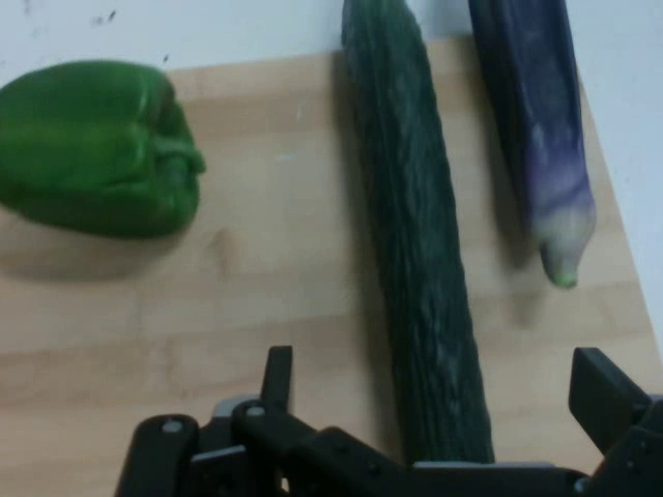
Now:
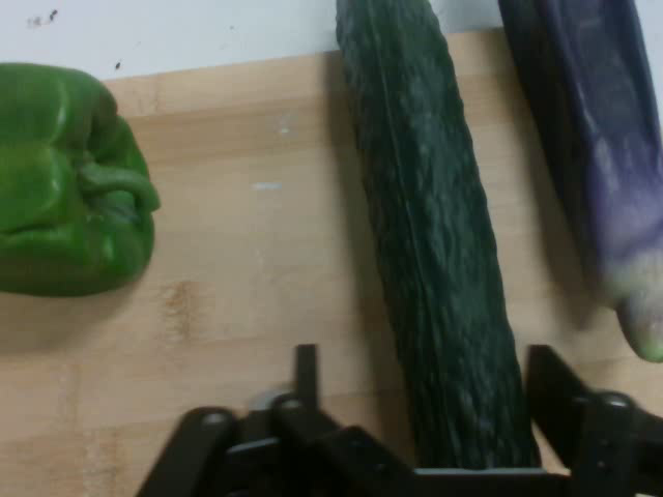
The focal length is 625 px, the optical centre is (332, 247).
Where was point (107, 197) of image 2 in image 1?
[170, 161]
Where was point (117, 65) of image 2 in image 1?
[165, 58]
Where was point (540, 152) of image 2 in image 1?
[497, 134]
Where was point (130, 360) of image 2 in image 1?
[182, 286]
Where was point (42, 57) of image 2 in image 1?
[106, 51]
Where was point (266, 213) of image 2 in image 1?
[285, 178]
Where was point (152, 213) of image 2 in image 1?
[198, 176]
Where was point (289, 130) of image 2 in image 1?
[303, 114]
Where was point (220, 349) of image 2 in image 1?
[249, 279]
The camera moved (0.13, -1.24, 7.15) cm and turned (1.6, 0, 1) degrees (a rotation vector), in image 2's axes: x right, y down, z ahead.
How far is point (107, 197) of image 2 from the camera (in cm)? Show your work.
In image 1: (170, 161)
Lens distortion: small
Corrected for the turn = (170, 161) rotated by (-1.6, 0, -1) degrees = (169, 182)
Shift in x = 169 - 107 = 62 px
Pixels from centre = 169 - 332 = -163 px
Depth = (focal length * move right - pixels from centre * move ahead) / shift = (625 * 0.13 - (-163) * 7.15) / 62 = (81.25 - (-1165.45)) / 62 = 1246.7 / 62 = 20.1 cm
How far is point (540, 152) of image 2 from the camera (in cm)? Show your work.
In image 1: (497, 134)
Lens distortion: small
Corrected for the turn = (497, 134) rotated by (-1.6, 0, -1) degrees = (494, 149)
Shift in x = 494 - 540 = -46 px
Pixels from centre = 494 - 332 = 162 px
Depth = (focal length * move right - pixels from centre * move ahead) / shift = (625 * 0.13 - 162 * 7.15) / (-46) = (81.25 - 1158.3) / (-46) = -1077.05 / (-46) = 23.4 cm
